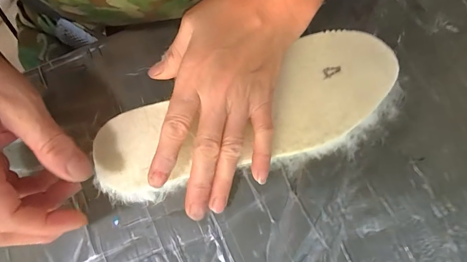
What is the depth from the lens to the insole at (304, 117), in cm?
26.4
